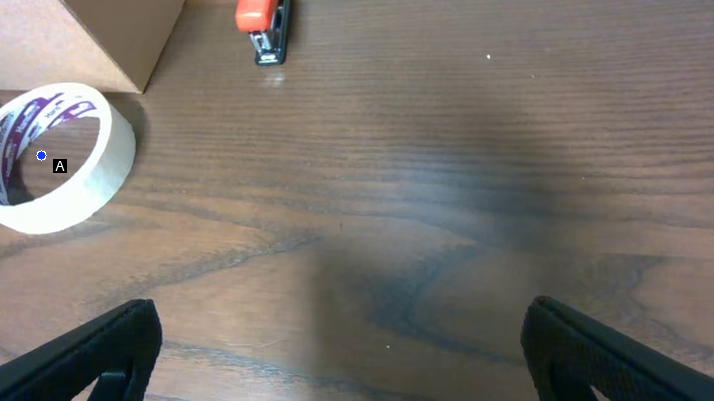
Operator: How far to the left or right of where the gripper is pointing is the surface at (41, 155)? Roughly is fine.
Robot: left: 19 cm
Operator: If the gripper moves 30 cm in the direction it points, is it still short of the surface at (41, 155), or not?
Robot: no
